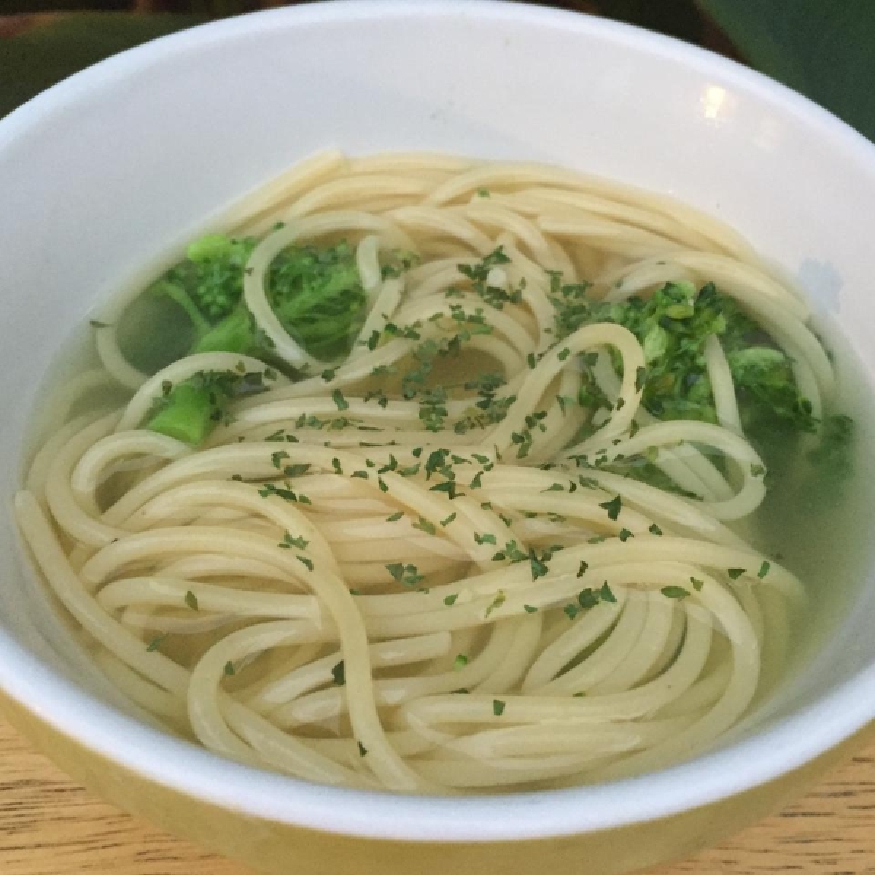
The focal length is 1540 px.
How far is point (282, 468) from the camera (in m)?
0.22
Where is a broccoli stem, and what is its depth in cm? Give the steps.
Pixel: (188, 413)
Edge pixels: (149, 429), (223, 398)
Size in pixels = √((223 - 149)² + (429 - 398)²) = 80 px
Actual size ≈ 1.2 cm
Depth = focal length × actual size / size in pixels = 1540 × 1.2 / 80 = 23.1 cm
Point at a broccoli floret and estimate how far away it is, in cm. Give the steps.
Pixel: (683, 353)
Edge pixels: (554, 283), (814, 420)
Size in pixels = √((814 - 554)² + (420 - 283)²) = 294 px
Actual size ≈ 4.5 cm
Depth = focal length × actual size / size in pixels = 1540 × 4.5 / 294 = 23.6 cm
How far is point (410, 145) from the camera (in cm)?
27.2
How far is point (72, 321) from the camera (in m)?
0.24
